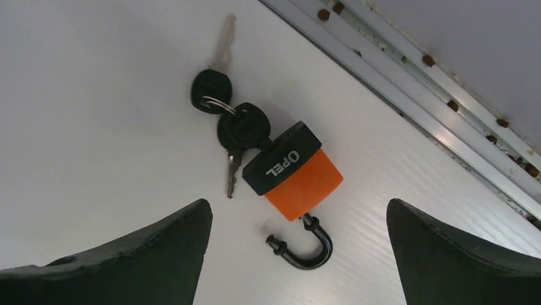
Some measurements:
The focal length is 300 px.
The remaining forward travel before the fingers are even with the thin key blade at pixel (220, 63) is 3.0 in.
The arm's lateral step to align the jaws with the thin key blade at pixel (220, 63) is 1.7 in left.
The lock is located 1.0 in from the end effector's fingertips.
